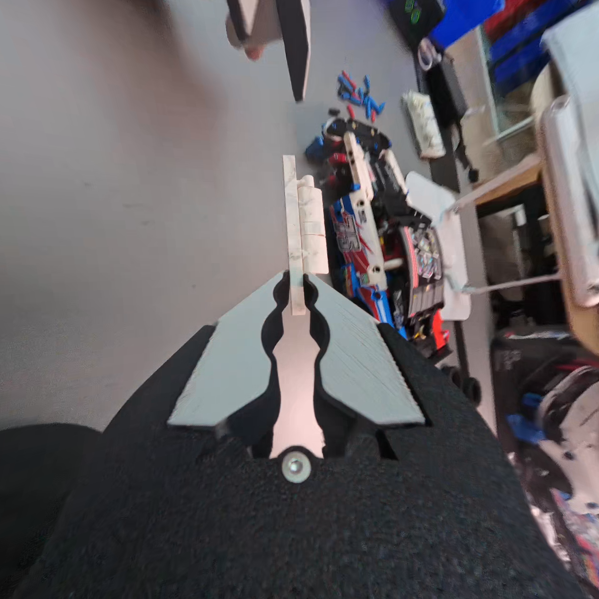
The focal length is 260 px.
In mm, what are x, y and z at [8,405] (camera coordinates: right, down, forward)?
(-143, 52, 127)

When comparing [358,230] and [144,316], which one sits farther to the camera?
[358,230]

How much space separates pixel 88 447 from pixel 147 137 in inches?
7.77

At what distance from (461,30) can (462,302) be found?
56.6cm

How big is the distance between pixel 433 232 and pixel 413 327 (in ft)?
0.34

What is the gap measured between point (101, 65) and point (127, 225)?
0.363ft

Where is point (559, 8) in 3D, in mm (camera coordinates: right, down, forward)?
(3011, -3366, 2991)

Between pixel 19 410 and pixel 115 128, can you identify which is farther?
pixel 115 128

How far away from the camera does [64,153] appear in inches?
6.10

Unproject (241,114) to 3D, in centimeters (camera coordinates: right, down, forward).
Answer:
(-5.2, -16.7, 23.3)

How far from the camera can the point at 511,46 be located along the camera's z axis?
11.062ft

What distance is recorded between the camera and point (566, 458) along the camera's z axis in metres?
0.38

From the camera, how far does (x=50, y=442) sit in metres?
0.12

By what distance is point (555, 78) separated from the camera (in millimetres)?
286

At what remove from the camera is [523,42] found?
3276 mm

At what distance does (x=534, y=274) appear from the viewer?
1.52m

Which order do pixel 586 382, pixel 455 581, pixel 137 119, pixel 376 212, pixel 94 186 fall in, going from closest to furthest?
pixel 455 581 < pixel 94 186 < pixel 137 119 < pixel 376 212 < pixel 586 382

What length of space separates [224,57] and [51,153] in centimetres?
17.2

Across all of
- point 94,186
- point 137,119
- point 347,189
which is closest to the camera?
point 94,186

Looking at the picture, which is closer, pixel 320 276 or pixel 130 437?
pixel 130 437

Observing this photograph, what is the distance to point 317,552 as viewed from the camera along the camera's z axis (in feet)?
0.14

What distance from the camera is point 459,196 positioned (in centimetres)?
50.6

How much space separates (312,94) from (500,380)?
542 mm
